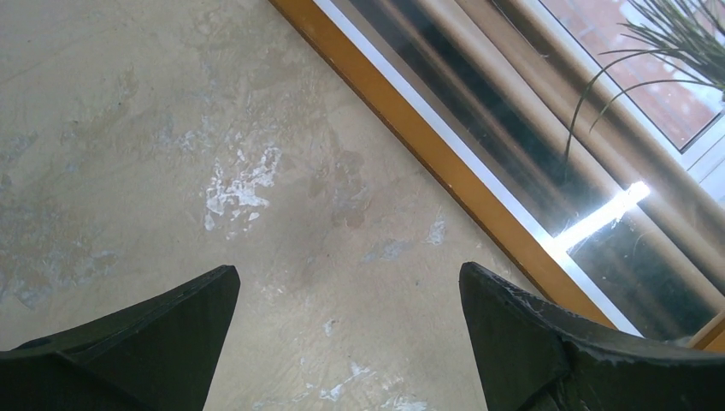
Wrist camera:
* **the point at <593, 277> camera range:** 280mm
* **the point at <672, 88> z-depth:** 285mm
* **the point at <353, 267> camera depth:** 273mm
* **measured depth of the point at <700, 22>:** 274mm
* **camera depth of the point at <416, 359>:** 273mm
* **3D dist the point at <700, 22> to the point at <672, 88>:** 48mm
